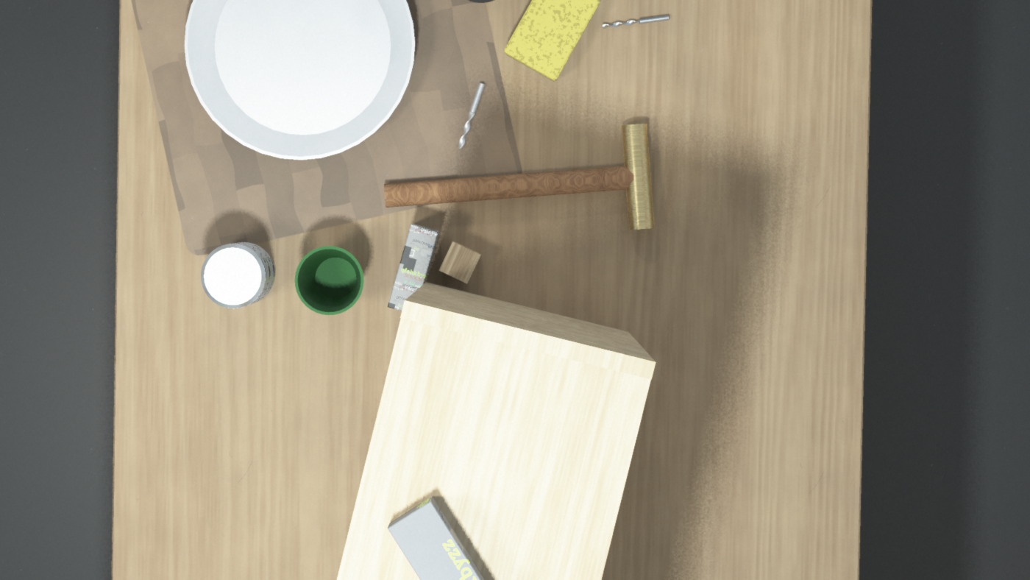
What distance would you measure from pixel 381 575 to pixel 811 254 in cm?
76.1

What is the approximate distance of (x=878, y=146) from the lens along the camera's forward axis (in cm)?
358.8

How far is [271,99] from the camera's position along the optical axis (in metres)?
2.929

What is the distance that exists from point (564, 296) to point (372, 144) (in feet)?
0.851

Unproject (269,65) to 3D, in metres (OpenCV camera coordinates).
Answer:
(-0.259, -0.237, 2.928)

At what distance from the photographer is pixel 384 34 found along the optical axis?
9.602 ft

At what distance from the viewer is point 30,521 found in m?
3.603

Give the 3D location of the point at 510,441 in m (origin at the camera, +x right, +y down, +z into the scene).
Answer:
(-0.003, 0.130, 2.374)

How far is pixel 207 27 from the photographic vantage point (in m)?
2.913

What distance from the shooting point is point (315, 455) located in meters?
2.945

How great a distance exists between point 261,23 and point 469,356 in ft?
2.258

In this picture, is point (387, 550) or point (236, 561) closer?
point (387, 550)

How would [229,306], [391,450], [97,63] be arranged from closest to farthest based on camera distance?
[391,450], [229,306], [97,63]

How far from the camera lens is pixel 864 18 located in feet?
9.616

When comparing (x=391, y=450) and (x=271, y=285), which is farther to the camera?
(x=271, y=285)

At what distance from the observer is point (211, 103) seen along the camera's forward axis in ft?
9.505

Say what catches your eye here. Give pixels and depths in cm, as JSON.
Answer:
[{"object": "hammer", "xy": [547, 183], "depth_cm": 291.0}, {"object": "box", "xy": [413, 263], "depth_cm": 286.5}]

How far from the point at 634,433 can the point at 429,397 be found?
179mm
